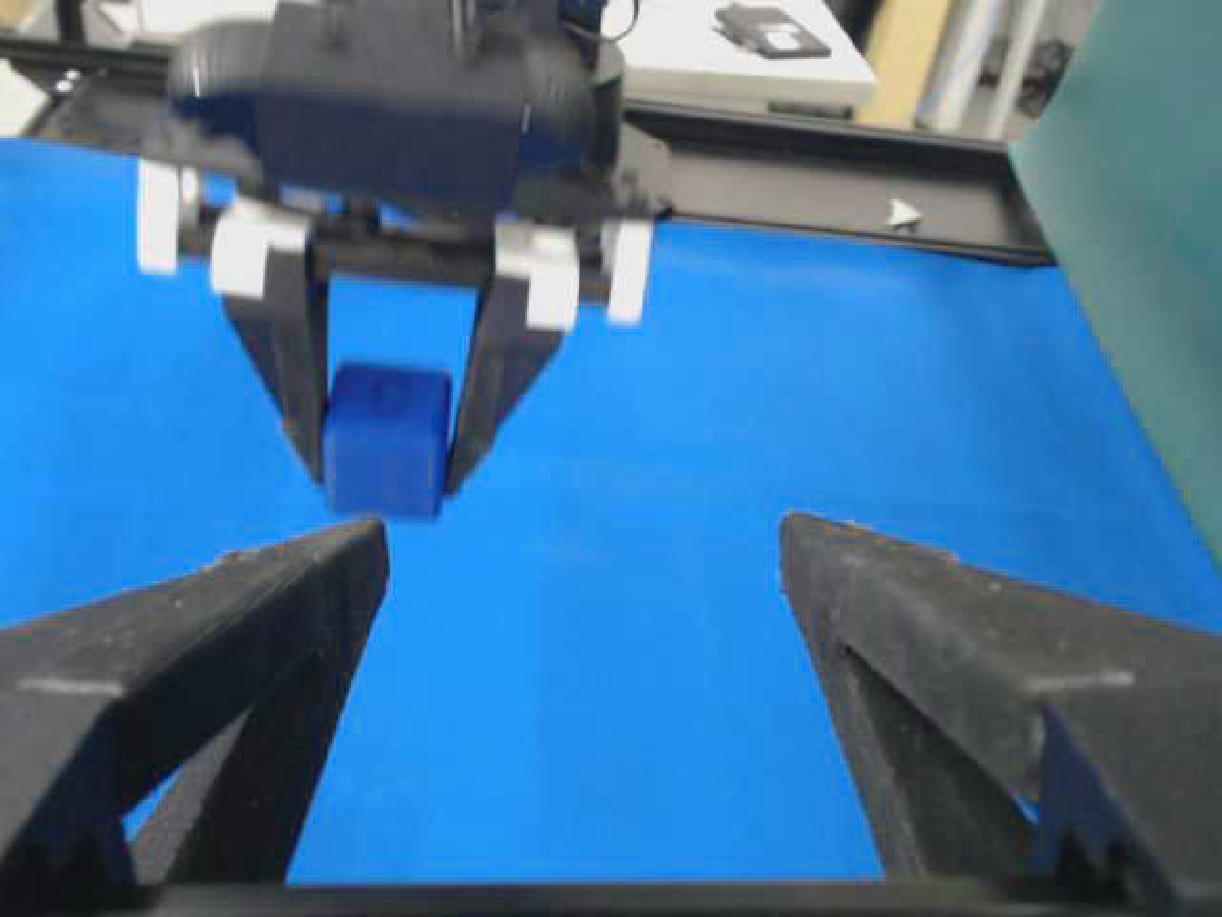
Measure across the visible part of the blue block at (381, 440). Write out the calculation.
Physical size ≈ 3.2 cm
Edge pixels: (323, 437), (445, 444)
Apparent size = √((445 − 323)² + (444 − 437)²) = 122 px
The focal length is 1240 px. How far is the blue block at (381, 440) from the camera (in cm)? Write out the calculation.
Depth = focal length × physical size ÷ apparent size = 1240 × 3.2 ÷ 122 = 32.5 cm
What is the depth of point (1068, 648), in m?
0.10
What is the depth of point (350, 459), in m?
0.33
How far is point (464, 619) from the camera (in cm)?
51.5
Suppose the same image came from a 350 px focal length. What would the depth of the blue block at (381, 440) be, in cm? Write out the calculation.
Depth = focal length × physical size ÷ apparent size = 350 × 3.2 ÷ 122 = 9.2 cm
